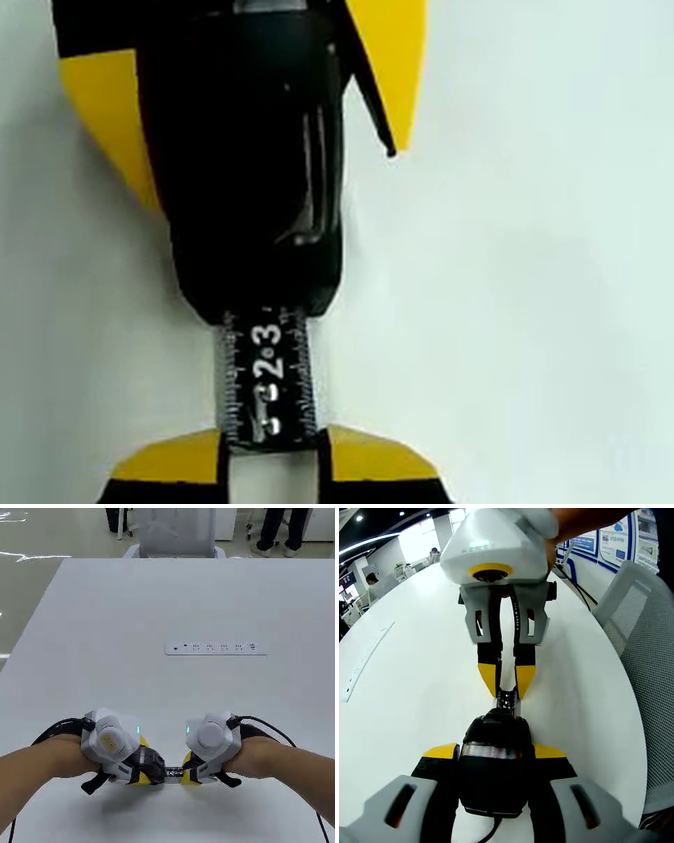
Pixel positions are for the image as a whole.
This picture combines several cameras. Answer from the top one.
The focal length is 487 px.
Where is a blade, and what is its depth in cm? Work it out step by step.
Pixel: (265, 376)
Endpoints: (221, 386), (311, 375)
Apparent size = √((311 - 221)² + (386 - 375)²) = 91 px
Real size ≈ 2.3 cm
Depth = focal length · real size / apparent size = 487 · 2.3 / 91 = 12.3 cm
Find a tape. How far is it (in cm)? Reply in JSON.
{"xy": [252, 164], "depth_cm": 10.2}
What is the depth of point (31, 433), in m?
0.12
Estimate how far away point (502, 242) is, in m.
0.15
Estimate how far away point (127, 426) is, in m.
0.12
